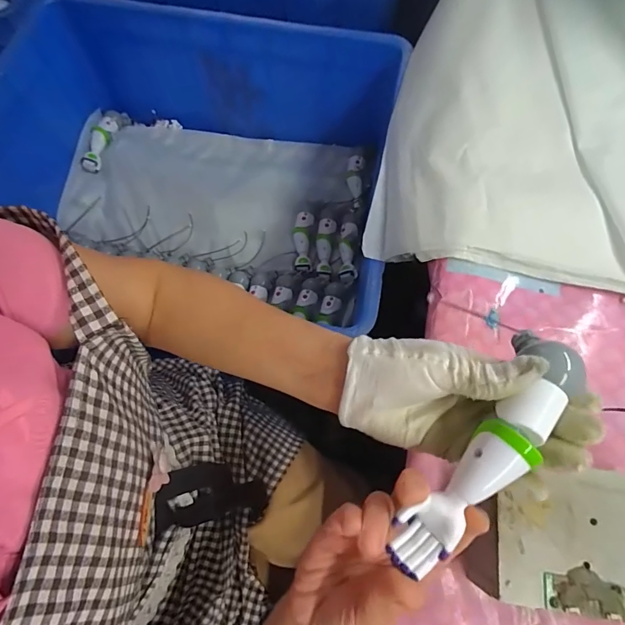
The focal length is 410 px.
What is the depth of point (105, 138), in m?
0.782
